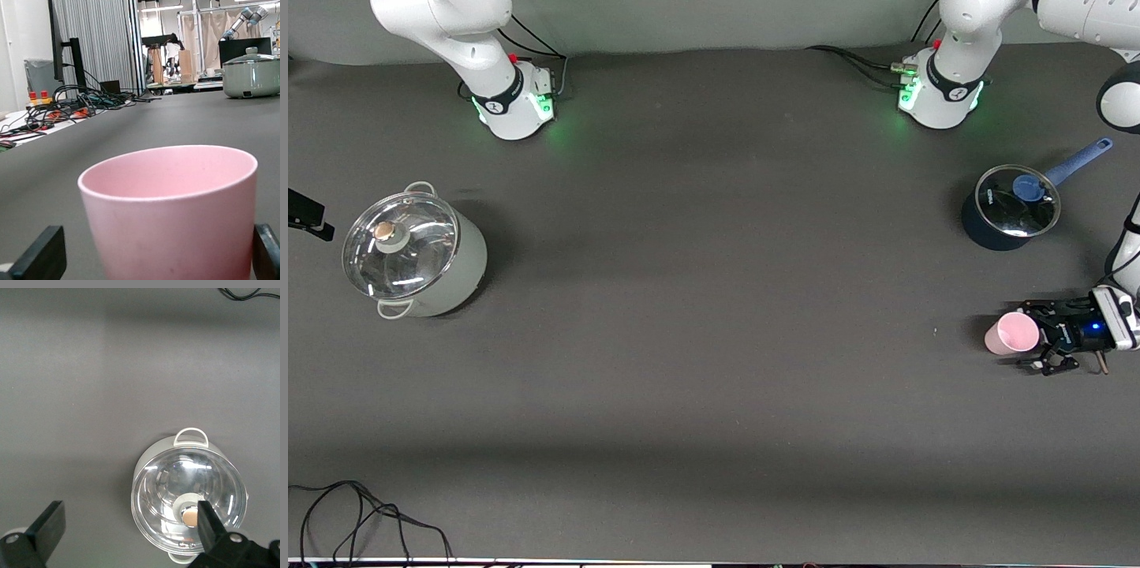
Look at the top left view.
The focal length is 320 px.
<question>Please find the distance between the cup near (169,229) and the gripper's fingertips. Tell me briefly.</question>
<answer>The cup near (169,229) is located 2.3 inches from the end effector's fingertips.</answer>
